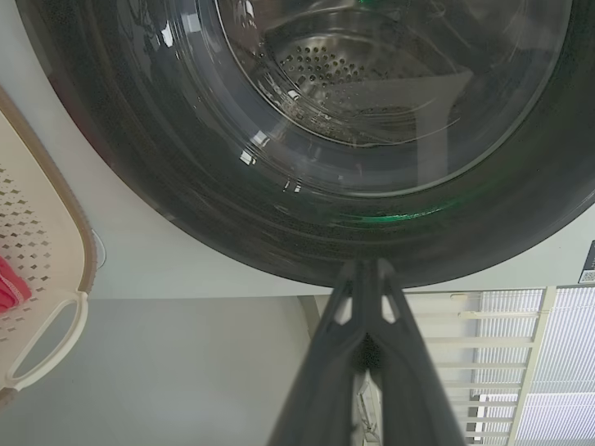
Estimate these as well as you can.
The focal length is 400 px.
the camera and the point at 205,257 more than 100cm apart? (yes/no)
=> No
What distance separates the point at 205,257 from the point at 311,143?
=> About 17.1cm
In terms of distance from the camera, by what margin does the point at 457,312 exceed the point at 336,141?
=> About 102.0cm
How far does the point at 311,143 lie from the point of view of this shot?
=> About 41.4cm
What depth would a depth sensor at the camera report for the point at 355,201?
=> About 41.1cm
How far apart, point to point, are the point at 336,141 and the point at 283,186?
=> About 7.1cm
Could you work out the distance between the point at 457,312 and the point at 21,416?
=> About 129.2cm
